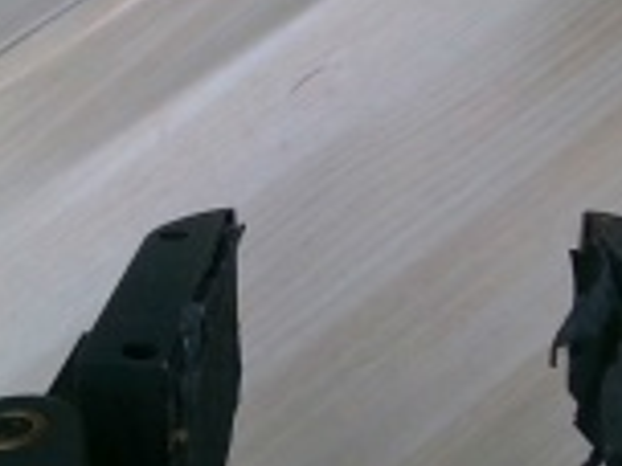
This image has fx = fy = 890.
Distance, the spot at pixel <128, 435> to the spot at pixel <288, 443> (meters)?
They're about 0.096 meters apart.
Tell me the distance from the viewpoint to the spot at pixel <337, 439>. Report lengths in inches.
I'd estimate 6.4 inches.
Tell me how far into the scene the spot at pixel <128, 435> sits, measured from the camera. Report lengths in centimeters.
Roughly 7.1 centimeters from the viewpoint.
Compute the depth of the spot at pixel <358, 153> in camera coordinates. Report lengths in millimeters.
Estimated at 182 millimeters.
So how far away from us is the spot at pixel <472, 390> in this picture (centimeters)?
Around 16.5 centimeters.
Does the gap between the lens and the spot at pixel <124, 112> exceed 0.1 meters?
yes
